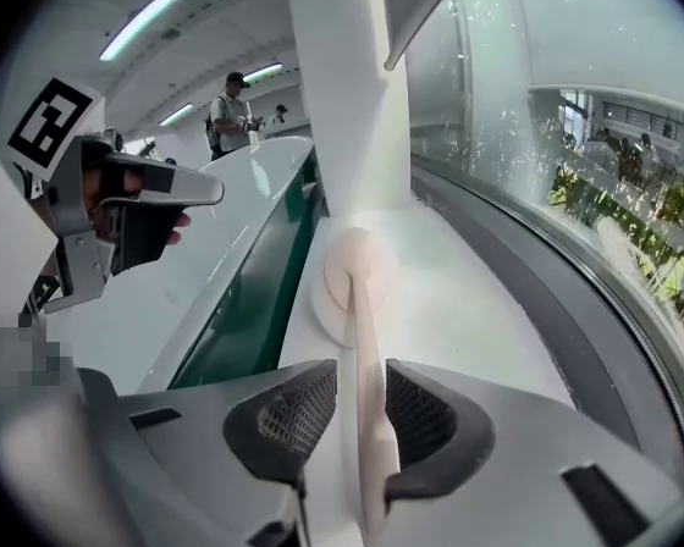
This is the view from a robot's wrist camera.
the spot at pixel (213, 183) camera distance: 13 cm
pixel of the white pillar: (341, 101)
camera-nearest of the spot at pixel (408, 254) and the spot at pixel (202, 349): the spot at pixel (202, 349)
